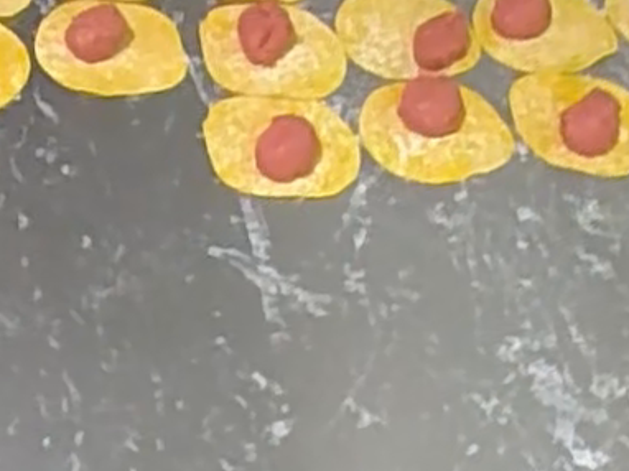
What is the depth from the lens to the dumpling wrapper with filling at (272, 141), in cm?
63.8
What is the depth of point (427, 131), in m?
0.647
